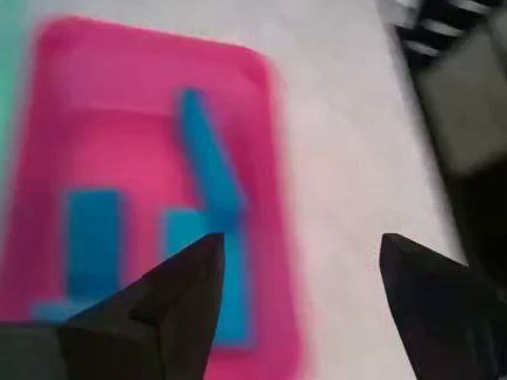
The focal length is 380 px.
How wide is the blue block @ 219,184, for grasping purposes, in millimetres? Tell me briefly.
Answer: The real-world width of the blue block @ 219,184 is close to 21 mm.
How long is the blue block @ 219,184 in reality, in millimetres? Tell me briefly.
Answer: Measured end to end, the blue block @ 219,184 is approximately 91 mm.
